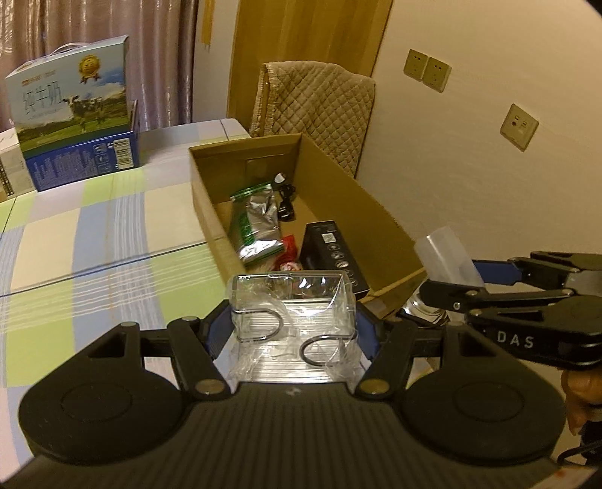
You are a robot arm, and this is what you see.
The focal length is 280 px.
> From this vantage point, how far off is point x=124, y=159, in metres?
Approximately 0.519 metres
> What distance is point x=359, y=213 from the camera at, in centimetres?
Approximately 41.6 centimetres
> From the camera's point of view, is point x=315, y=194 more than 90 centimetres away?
No
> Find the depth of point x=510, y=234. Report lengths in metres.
Approximately 0.564 metres
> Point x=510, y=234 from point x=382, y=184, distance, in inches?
Approximately 19.7 inches
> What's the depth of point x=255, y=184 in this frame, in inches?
Approximately 20.5 inches
